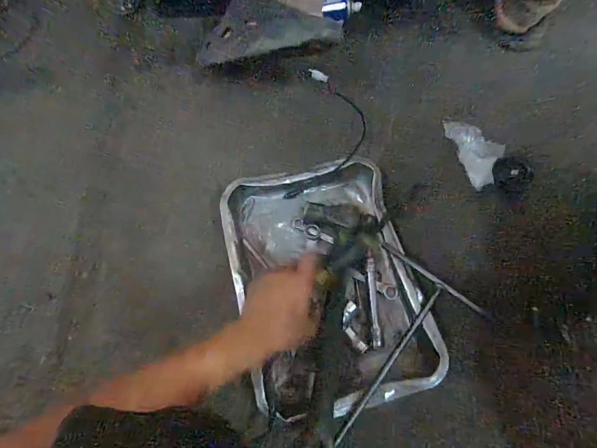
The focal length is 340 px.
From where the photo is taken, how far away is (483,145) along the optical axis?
570 mm

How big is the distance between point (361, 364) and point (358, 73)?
0.508 metres

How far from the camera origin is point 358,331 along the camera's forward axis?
47.5 centimetres

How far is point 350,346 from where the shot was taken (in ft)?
1.527

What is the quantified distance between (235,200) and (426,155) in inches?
13.79

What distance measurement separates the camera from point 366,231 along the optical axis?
0.513 meters

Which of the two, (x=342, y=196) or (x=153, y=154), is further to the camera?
(x=153, y=154)

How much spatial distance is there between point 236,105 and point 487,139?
46.0 centimetres

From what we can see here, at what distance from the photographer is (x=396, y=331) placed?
1.576 ft

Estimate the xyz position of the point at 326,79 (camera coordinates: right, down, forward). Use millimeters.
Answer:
(53, -271, 632)

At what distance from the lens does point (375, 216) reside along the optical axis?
0.520 meters

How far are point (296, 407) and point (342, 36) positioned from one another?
0.615m

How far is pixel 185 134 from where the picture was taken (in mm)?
690

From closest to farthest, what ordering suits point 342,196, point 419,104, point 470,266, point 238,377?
point 238,377, point 470,266, point 342,196, point 419,104

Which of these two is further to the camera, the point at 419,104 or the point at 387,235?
the point at 419,104

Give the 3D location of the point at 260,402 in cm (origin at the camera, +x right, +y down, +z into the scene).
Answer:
(-4.7, 22.3, 42.2)

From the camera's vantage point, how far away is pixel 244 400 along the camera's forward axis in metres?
0.421

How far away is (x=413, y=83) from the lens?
61.9 centimetres

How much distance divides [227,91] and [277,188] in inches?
9.86

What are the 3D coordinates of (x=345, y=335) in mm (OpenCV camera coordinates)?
(66, 156, 470)

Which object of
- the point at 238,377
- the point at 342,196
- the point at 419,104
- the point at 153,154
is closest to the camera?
the point at 238,377

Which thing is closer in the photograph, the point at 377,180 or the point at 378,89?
the point at 377,180

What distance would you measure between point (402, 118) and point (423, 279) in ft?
1.030
